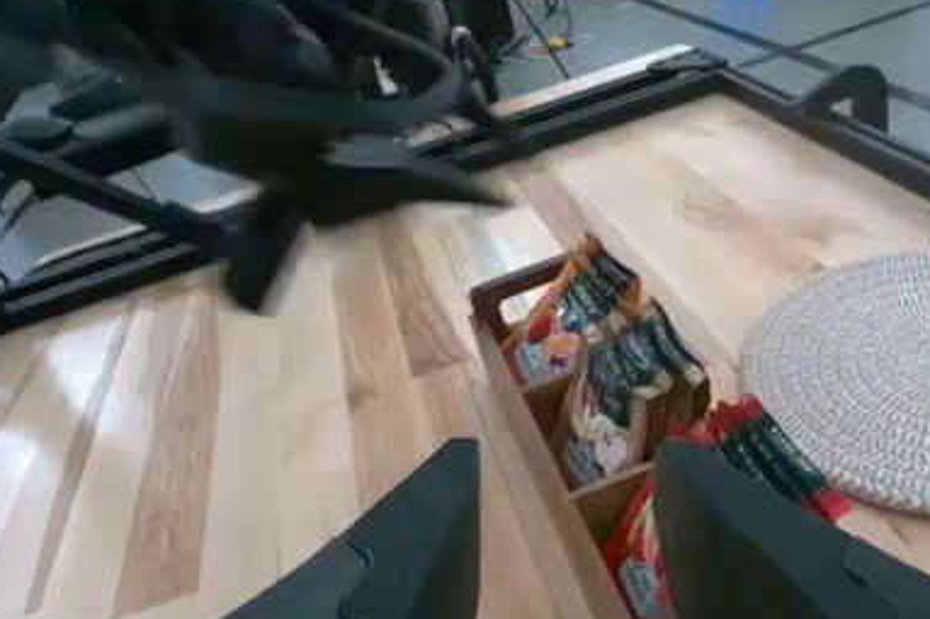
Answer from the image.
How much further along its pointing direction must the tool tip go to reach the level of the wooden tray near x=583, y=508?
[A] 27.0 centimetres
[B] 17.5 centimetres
B
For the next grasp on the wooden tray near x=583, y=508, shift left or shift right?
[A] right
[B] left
A
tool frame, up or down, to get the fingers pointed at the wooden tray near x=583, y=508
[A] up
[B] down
B
